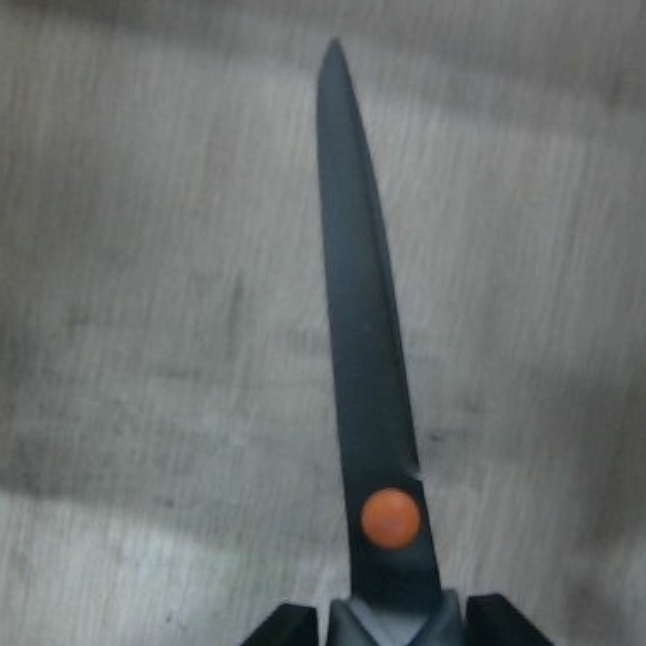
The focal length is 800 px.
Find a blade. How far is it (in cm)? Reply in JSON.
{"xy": [391, 579], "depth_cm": 14.6}
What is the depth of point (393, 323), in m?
0.152
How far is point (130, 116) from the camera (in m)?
0.166
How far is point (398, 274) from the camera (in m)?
0.177
